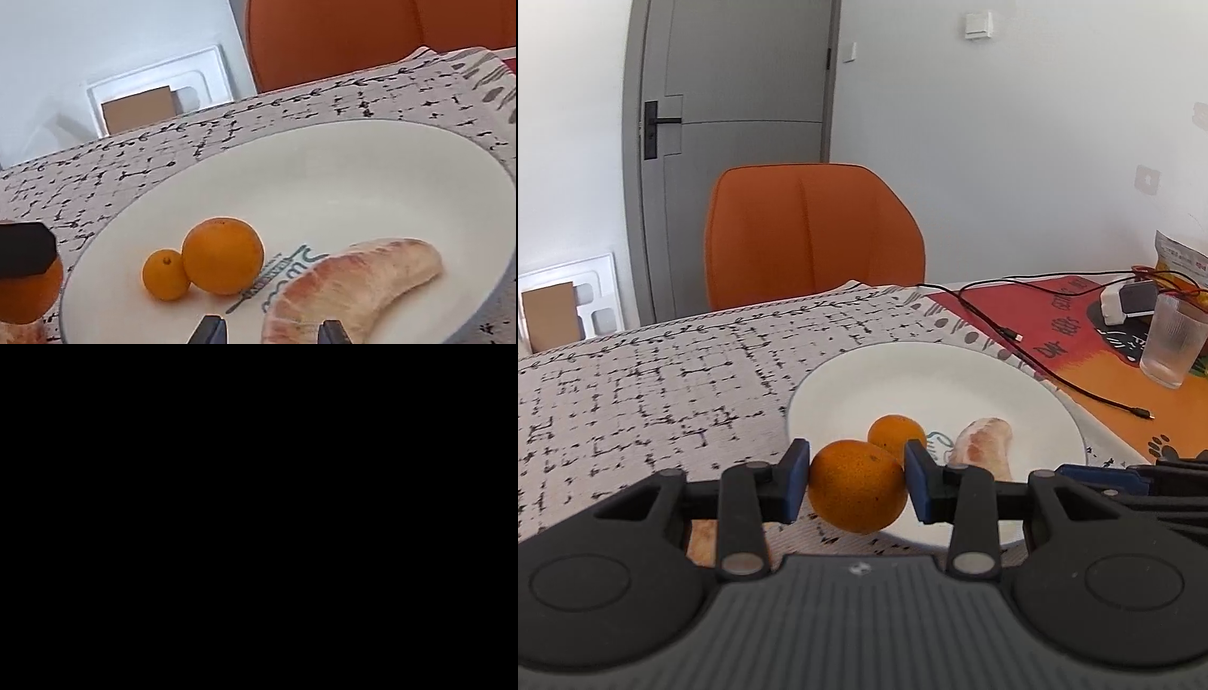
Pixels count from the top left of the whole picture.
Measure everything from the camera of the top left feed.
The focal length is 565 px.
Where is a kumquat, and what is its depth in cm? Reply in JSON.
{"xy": [165, 273], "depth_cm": 25.9}
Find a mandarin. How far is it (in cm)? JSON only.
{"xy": [221, 254], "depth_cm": 25.0}
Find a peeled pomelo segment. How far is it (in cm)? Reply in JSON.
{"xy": [348, 302], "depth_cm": 21.5}
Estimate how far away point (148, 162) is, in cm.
44.6
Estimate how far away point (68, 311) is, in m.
0.229
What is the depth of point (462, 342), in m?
0.203
